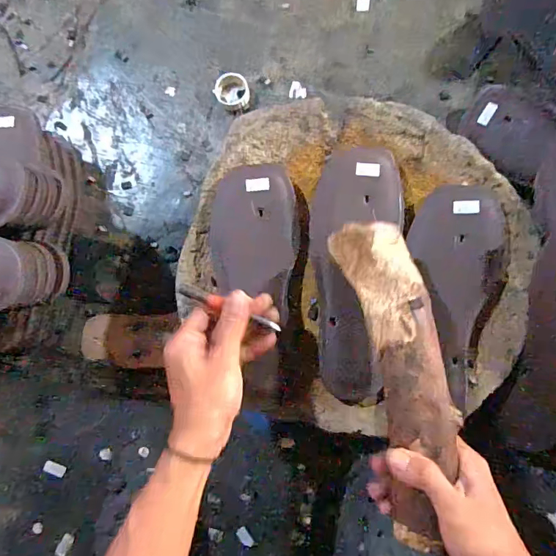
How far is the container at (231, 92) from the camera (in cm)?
56.4
